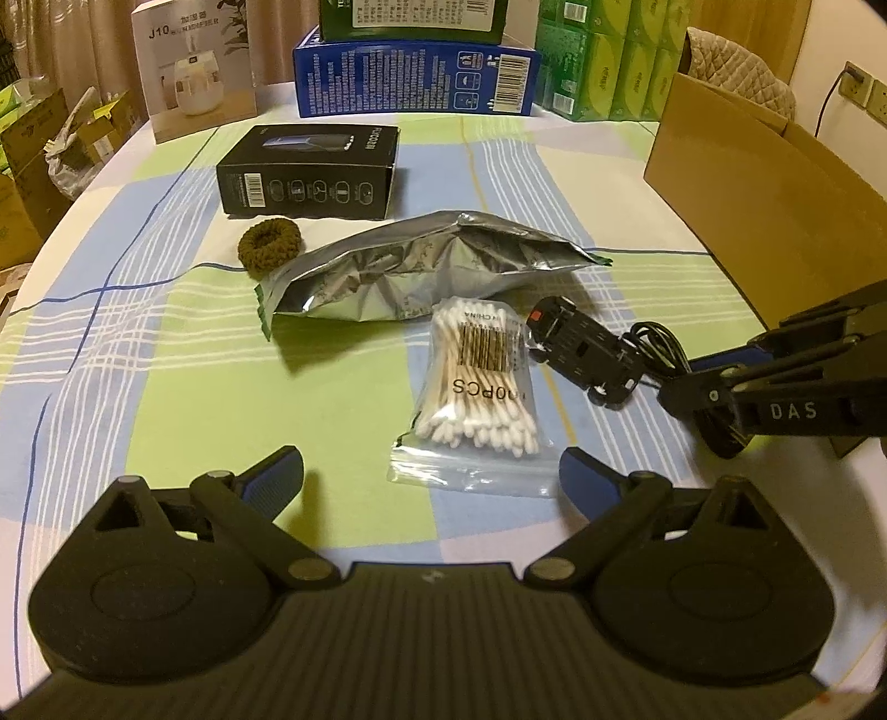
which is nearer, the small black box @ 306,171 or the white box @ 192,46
the small black box

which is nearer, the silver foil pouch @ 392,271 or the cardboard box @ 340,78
the silver foil pouch

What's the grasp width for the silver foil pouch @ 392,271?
4.5 cm

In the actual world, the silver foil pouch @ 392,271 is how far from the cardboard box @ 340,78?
32.7 cm

